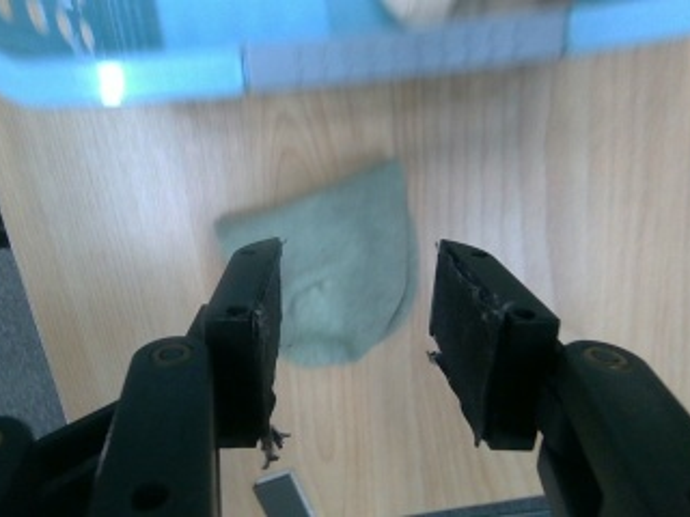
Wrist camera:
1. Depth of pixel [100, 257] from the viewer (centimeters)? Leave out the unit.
19.5
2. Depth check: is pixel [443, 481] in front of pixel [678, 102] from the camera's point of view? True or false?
false
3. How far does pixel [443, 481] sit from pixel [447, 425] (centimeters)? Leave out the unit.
3.4
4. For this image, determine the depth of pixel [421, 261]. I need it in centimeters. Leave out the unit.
21.3
